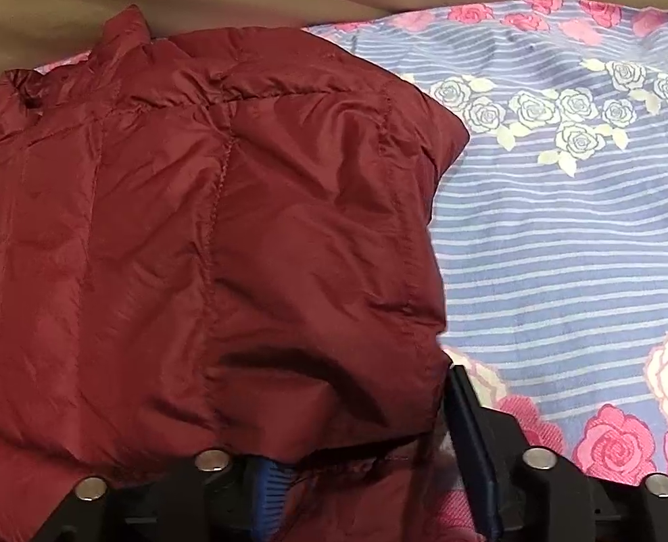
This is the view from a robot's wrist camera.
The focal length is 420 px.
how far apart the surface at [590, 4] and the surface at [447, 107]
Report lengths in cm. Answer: 15.6 cm.
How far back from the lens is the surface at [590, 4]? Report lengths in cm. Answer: 19.4 cm.
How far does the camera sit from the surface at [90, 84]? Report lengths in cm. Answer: 20.5 cm.
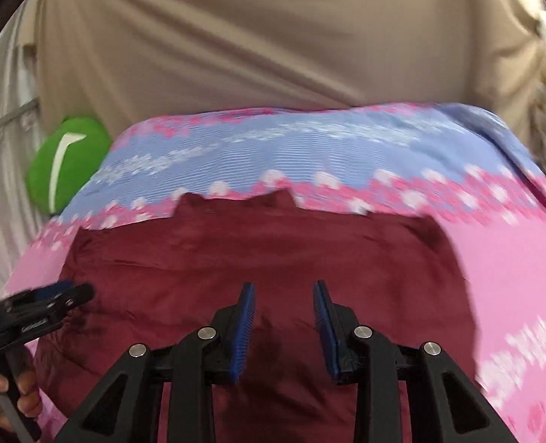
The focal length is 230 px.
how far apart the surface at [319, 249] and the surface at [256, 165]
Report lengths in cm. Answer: 24.5 cm.
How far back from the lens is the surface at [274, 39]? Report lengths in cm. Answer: 37.8 cm.
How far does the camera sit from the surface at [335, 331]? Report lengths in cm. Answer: 7.5 cm.
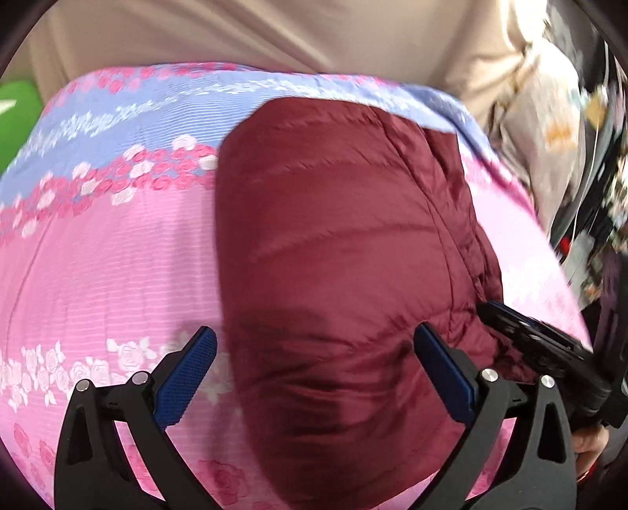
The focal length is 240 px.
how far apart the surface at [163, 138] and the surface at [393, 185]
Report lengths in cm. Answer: 34.4 cm.
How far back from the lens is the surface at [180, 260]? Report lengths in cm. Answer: 19.7 cm.
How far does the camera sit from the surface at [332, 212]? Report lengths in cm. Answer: 14.2 cm.
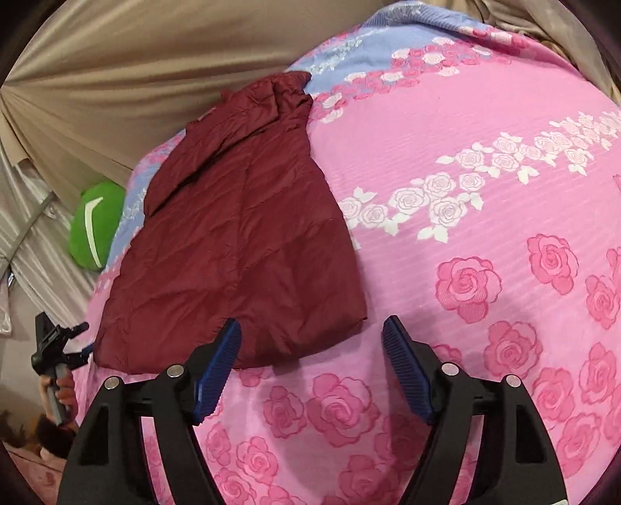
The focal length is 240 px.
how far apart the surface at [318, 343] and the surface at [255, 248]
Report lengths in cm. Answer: 9.7 cm.
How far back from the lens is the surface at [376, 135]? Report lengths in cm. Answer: 22.4 cm.
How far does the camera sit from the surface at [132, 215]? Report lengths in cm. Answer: 60.9 cm.
